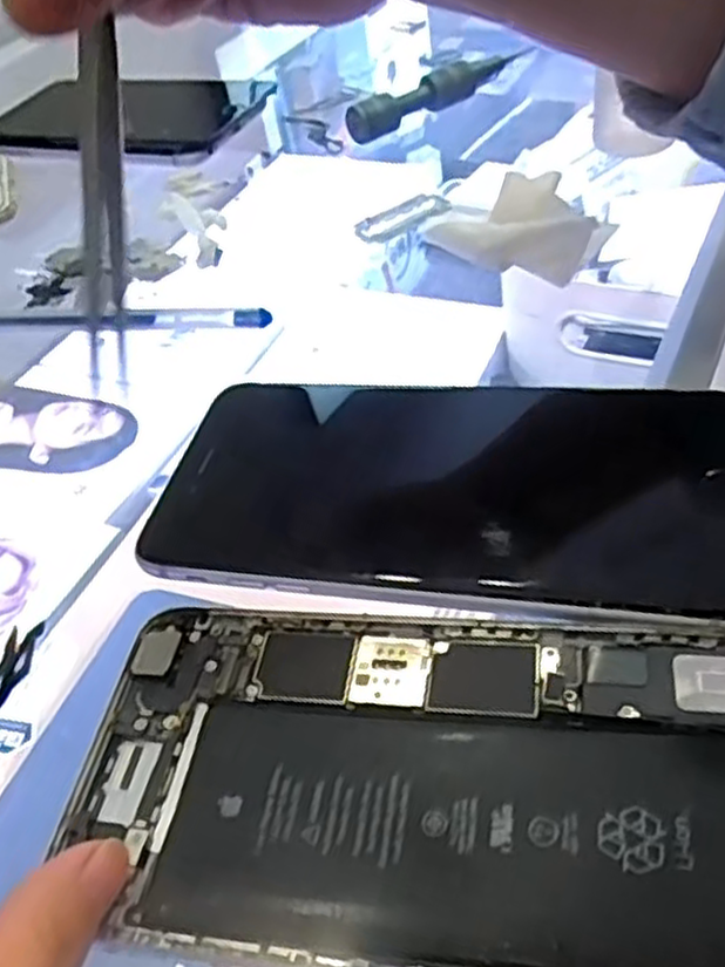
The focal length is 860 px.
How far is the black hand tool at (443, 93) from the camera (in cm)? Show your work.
Edges: (346, 131), (520, 54)
Physical size parallel to the image plane ≈ 9.0 cm
Apparent size = √((520 - 346)² + (131 - 54)²) = 190 px
Depth = focal length × physical size / apparent size = 860 × 9.0 / 190 = 40.7 cm
